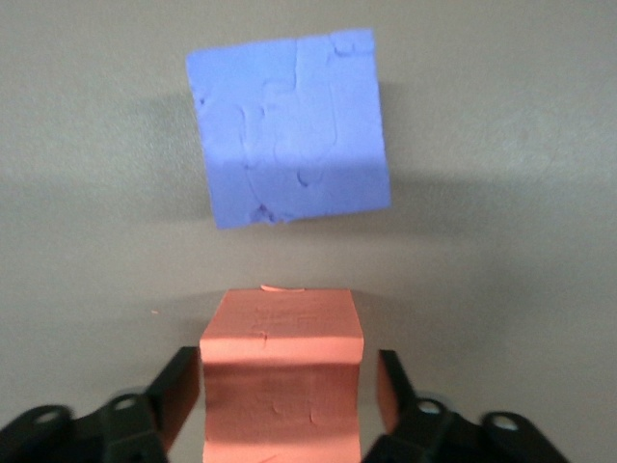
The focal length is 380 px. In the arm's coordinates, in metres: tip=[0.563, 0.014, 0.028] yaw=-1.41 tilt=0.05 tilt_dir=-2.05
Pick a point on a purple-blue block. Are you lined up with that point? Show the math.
Purple-blue block: at (289, 125)
Spot straight below the gripper: (288, 377)
Gap right in the image ≈ 0.004 m
Gap up in the image ≈ 0.103 m
Image right, in the arm's axes = (cos(yaw), sin(yaw)) = (cos(-1.41), sin(-1.41)) = (0.160, -0.987)
Image up, in the arm's axes = (-sin(yaw), cos(yaw)) = (0.987, 0.160)
Move = gap right × image right + gap up × image up = 0.004 × (0.160, -0.987) + 0.103 × (0.987, 0.160) = (0.102, 0.013) m
Goal = tip + move = (0.563, 0.014) + (0.102, 0.013) = (0.665, 0.027) m
Length of the move = √(0.102² + 0.013²) = 0.103 m
Lined up (within 0.02 m)? 0.103 ≥ 0.02, so no
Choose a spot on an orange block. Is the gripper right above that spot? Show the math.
Orange block: at (281, 333)
Spot straight below the gripper: (288, 377)
Gap right in the image ≈ -0.001 m
Gap up in the image ≈ 0.027 m
Image right, in the arm's axes = (cos(yaw), sin(yaw)) = (cos(-1.41), sin(-1.41)) = (0.160, -0.987)
Image up, in the arm's axes = (-sin(yaw), cos(yaw)) = (0.987, 0.160)
Move = gap right × image right + gap up × image up = -0.001 × (0.160, -0.987) + 0.027 × (0.987, 0.160) = (0.026, 0.005) m
Goal = tip + move = (0.563, 0.014) + (0.026, 0.005) = (0.589, 0.019) m
Length of the move = √(0.026² + 0.005²) = 0.026 m
Lined up (within 0.02 m)? 0.026 ≥ 0.02, so no
